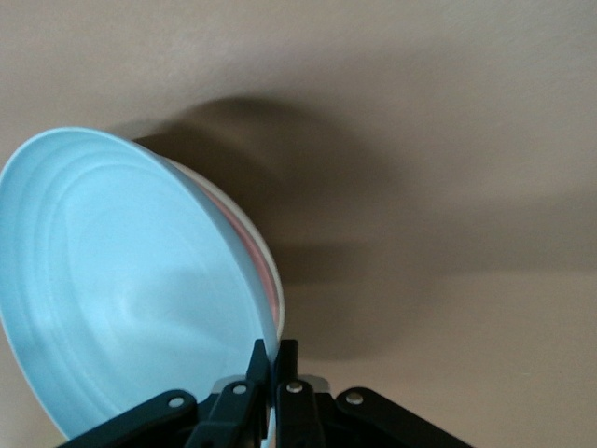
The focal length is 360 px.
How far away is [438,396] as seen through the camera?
0.837 feet

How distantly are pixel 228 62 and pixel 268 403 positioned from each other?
0.547 ft

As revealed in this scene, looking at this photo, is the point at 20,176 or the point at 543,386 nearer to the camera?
the point at 20,176

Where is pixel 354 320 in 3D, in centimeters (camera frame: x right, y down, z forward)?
(3.6, 6.5, 24.6)

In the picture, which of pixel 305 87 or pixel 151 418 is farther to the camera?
pixel 305 87

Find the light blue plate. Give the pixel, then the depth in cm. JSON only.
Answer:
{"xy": [121, 299], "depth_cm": 19.6}

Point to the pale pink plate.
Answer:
[271,291]

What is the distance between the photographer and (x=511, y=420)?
0.246m

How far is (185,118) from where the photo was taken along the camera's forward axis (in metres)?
0.214

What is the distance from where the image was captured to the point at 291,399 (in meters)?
0.110

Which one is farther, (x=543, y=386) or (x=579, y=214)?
(x=543, y=386)

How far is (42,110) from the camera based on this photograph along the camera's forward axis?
0.787ft

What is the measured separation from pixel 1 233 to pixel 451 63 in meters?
0.232

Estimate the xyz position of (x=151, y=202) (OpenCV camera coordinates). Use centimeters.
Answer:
(-7.0, -1.1, 16.8)

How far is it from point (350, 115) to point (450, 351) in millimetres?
164

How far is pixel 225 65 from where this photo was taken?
19.3 cm

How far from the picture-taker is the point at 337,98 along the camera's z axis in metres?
0.185

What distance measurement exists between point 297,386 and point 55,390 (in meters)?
0.168

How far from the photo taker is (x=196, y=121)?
0.701ft
